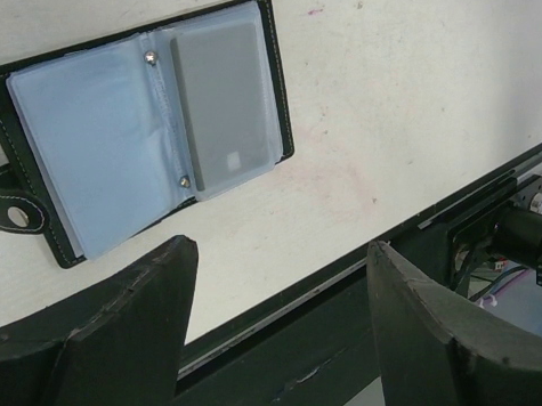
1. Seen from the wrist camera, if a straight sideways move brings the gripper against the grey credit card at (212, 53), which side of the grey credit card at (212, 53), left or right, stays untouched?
left
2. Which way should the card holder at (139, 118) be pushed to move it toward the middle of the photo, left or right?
right
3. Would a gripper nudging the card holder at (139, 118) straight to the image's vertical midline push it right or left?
right
